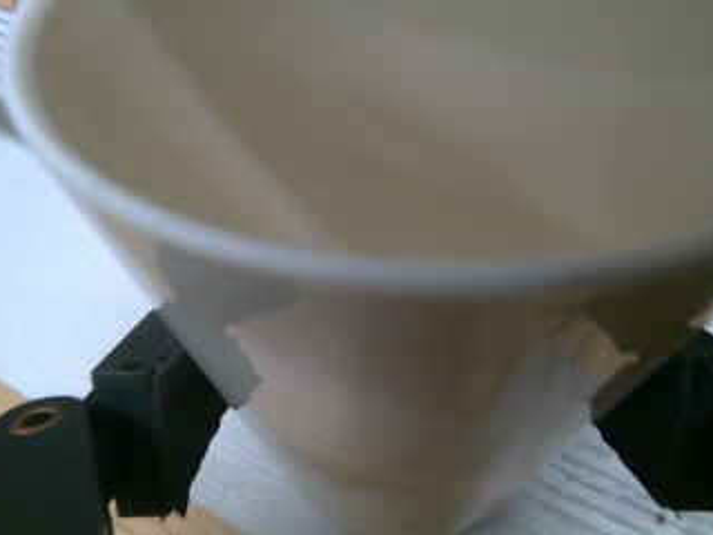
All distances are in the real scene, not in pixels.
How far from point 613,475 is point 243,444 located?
0.09m

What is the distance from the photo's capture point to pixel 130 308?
14.1 cm

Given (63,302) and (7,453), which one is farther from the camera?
(63,302)

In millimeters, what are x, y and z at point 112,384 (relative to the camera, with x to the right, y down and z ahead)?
(-33, 16, 65)

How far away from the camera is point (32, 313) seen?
141 millimetres

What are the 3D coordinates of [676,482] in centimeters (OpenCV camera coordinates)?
(4.6, 3.1, 6.9)

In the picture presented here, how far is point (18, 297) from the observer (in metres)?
0.14

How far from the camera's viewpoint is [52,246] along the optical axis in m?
0.16

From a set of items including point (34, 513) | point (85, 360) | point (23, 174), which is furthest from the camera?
point (23, 174)

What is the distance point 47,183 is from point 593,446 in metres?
0.20

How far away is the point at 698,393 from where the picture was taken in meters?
0.07

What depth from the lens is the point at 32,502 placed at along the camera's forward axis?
1.93 inches

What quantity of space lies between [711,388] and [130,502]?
0.268 feet

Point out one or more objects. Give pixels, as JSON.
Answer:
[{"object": "plain white paper cup", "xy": [420, 255]}]

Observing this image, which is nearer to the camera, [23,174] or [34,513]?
[34,513]

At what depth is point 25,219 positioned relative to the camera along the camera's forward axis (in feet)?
0.54

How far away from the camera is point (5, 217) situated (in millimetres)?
165
